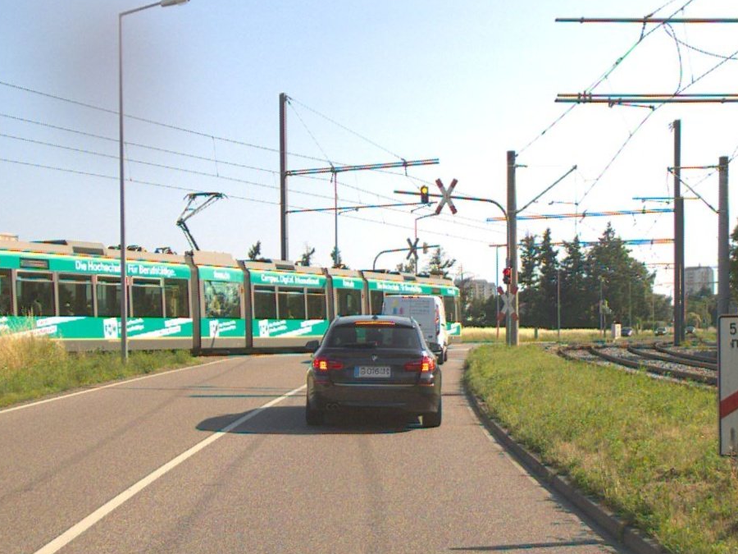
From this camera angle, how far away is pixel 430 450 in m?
14.8

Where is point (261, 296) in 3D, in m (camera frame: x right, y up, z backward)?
(-3.97, -0.70, -48.74)

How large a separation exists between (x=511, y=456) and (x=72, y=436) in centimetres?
537

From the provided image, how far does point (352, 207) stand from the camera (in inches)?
2243

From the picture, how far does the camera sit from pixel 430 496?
36.5 feet

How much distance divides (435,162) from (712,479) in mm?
45832

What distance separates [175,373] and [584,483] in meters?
20.8

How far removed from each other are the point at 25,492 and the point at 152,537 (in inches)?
99.7

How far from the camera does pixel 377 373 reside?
17.3 m

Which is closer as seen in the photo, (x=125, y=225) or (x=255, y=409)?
(x=255, y=409)

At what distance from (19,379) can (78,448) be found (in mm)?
8901

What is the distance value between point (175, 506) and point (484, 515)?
2442 mm

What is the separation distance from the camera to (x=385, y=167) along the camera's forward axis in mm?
56418

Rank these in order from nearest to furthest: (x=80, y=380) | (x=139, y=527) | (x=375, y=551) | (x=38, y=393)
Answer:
(x=375, y=551), (x=139, y=527), (x=38, y=393), (x=80, y=380)

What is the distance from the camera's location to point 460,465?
13.5 m

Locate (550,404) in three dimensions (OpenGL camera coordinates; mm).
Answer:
(2451, -1633, -17859)

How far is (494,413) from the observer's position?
61.6ft

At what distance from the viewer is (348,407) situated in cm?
1767

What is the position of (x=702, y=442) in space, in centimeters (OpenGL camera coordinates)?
(295, -140, -1173)

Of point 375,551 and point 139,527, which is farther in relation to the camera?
point 139,527

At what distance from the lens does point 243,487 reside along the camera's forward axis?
11.5 metres

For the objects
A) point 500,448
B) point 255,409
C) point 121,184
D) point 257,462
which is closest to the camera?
point 257,462
